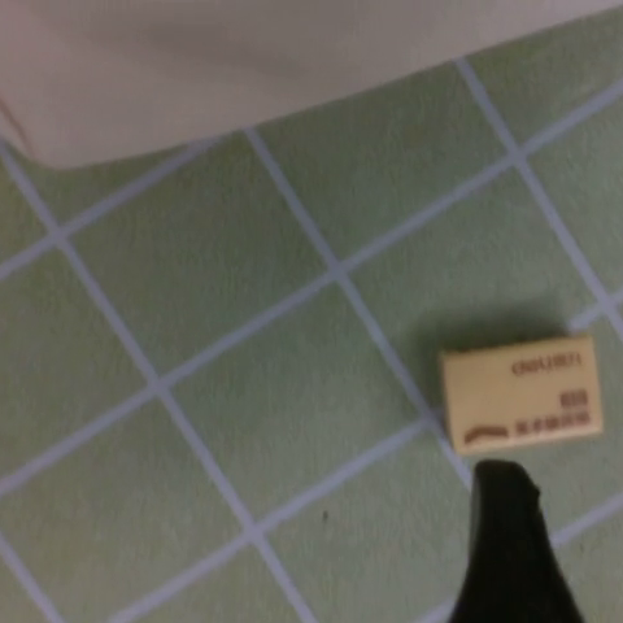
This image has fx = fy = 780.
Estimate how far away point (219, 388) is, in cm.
19.4
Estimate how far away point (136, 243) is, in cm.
19.2
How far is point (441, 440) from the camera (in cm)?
19.6
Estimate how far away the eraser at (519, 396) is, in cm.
18.5
